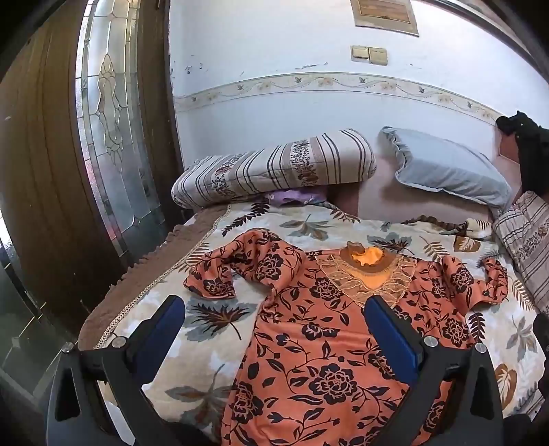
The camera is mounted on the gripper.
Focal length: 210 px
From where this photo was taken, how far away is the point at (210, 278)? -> 44.4 centimetres
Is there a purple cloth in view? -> yes
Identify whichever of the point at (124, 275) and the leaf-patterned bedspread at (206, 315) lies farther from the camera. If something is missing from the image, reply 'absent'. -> the point at (124, 275)
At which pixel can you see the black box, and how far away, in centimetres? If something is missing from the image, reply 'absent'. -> absent
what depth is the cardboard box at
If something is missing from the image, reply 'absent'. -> absent
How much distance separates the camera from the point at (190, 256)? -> 57.6 centimetres
